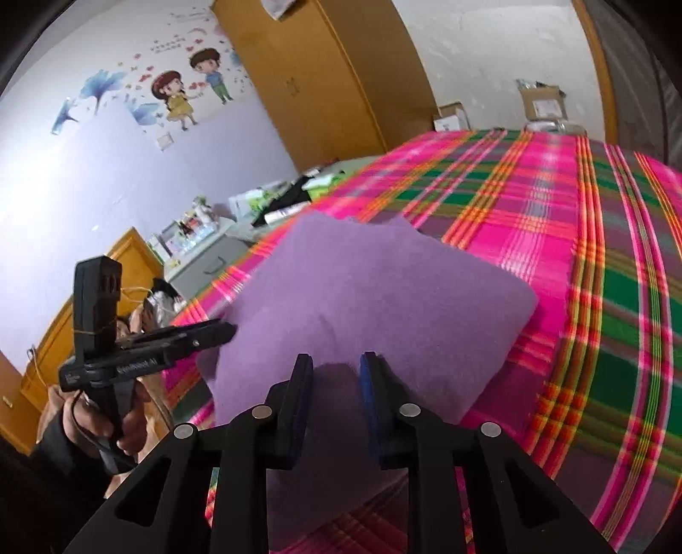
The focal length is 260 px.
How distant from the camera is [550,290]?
0.480 ft

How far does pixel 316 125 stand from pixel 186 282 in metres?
1.006

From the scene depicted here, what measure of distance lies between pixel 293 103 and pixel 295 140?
0.274 meters

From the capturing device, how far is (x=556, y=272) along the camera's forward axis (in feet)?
0.502

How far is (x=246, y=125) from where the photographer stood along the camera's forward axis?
132.7 cm

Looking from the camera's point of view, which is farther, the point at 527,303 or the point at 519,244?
the point at 519,244

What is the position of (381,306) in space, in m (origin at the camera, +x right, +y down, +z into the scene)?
(0.026, 0.009, 0.163)

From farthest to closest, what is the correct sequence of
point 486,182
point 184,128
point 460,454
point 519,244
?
point 184,128 → point 486,182 → point 519,244 → point 460,454

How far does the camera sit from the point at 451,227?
0.246 meters

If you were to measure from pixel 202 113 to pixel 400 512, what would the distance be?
1.782 meters

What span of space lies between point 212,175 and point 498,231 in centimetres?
156.9

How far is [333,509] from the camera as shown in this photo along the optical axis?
0.320 ft

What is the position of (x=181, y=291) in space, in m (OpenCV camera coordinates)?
(-0.688, -0.007, 0.996)

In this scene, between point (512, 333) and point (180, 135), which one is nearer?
point (512, 333)

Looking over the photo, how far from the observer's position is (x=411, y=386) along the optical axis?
0.119 metres

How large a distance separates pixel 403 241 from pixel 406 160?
13.57 inches

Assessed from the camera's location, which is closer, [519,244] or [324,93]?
[519,244]

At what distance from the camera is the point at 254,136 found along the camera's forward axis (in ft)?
4.550

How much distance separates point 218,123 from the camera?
4.003 feet

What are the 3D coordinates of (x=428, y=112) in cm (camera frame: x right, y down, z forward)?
(47.0, -96.3, 111.2)

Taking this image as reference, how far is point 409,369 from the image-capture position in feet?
0.412

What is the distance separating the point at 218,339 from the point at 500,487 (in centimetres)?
22.2

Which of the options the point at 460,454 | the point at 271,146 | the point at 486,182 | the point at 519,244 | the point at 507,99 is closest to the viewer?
the point at 460,454
